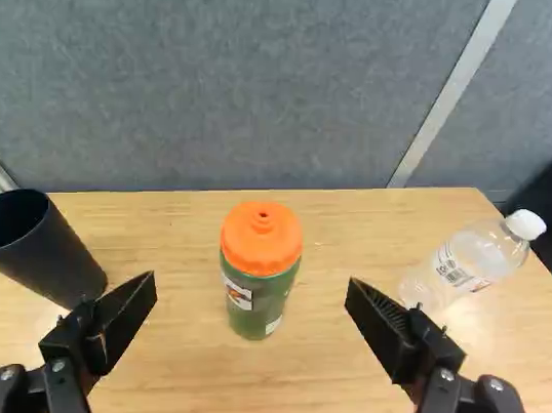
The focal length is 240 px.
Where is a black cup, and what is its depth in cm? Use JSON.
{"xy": [21, 254], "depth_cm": 23.8}
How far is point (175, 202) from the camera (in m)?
0.500
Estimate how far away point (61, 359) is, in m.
0.101
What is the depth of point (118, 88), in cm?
38.8
